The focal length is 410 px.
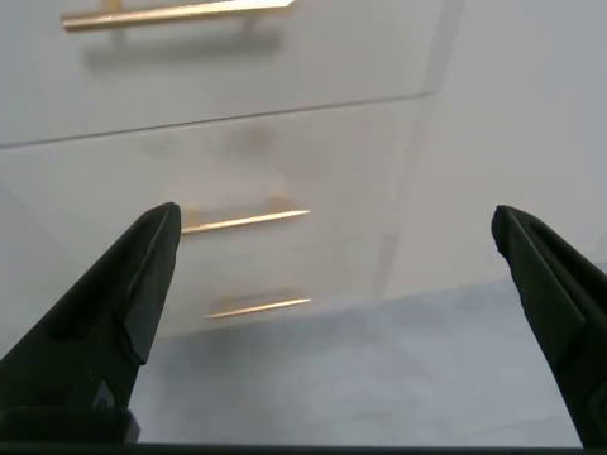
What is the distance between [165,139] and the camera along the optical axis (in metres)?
0.384

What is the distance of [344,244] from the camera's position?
607 millimetres

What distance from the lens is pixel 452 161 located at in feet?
1.661

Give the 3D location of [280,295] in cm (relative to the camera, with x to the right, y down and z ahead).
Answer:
(-3.9, 11.3, 69.6)

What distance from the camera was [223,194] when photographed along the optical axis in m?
0.461

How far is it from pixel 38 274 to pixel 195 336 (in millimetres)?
370

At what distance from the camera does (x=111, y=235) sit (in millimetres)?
477

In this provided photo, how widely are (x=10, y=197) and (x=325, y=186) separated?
320 mm

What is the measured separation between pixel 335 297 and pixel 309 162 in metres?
0.378

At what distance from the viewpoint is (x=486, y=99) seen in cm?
43.7

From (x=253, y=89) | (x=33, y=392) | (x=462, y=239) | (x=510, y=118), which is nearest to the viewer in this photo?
(x=33, y=392)

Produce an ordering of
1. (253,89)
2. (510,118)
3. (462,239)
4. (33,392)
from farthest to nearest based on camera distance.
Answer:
(462,239) > (510,118) > (253,89) > (33,392)

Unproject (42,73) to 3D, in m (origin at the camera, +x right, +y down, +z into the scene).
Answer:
(-0.196, -0.116, 0.311)

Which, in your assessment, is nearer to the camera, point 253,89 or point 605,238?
point 253,89

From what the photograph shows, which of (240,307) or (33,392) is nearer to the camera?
(33,392)

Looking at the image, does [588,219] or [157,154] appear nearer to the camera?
[157,154]

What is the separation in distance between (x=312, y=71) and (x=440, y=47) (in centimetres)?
12.0

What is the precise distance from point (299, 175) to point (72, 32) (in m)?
0.252

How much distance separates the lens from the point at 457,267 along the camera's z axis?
76.6cm

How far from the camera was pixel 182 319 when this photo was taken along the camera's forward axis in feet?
2.306

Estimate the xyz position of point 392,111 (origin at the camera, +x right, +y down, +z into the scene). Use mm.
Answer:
(91, -118, 420)

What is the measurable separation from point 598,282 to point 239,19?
0.300 metres

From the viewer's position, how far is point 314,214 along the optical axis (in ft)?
1.729
